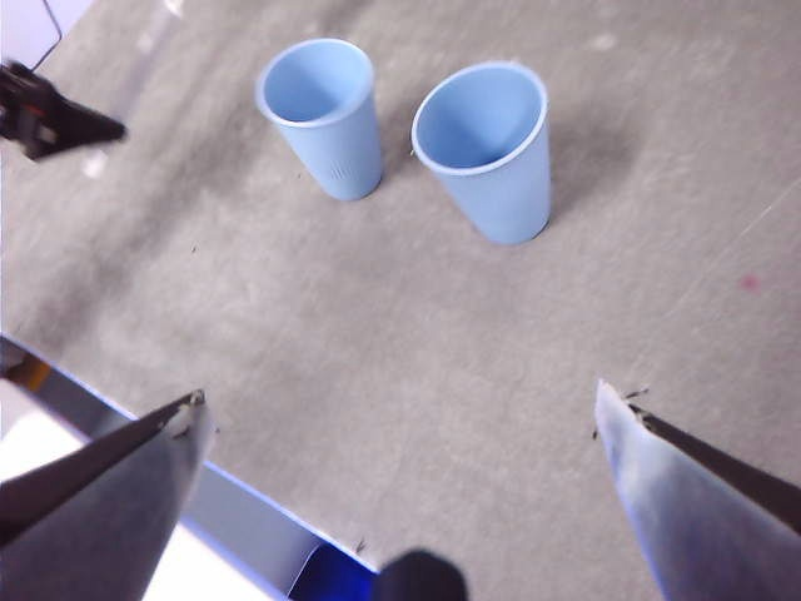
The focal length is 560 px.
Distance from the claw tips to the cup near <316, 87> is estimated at 0.370 m.
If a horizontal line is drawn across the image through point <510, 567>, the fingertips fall above it.
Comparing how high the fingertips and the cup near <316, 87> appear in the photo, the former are lower.
